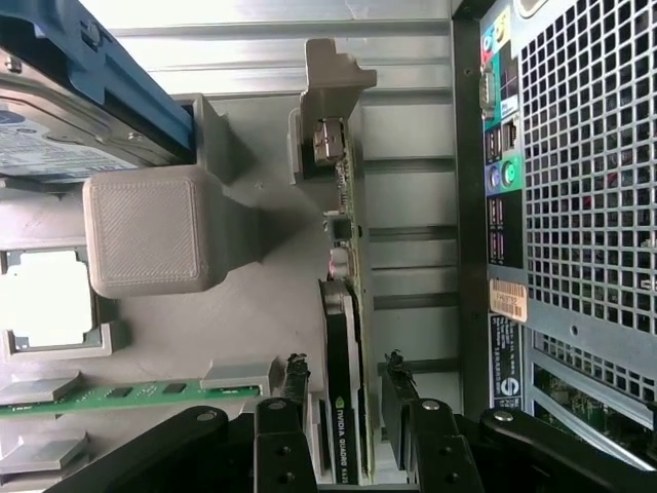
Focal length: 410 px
Can you tell if the gpu at (345, 338) is closer to the camera than the surface at (472, 268)? Answer: yes
Could you tell me how far apart the gpu at (345, 338) and the surface at (416, 414) really are? Answer: 2.2 inches
14 inches — is the surface at (48, 279) closer than that to the camera? Answer: yes
Could you tell me how far apart the surface at (472, 268) and the surface at (308, 247) really are? Answer: 3.6 inches
So how far away from us is the surface at (644, 232) in this picture? Answer: 4.6 inches
Find the difference in distance from the camera, the surface at (308, 247) versus the surface at (115, 466). Answer: 6.0 inches
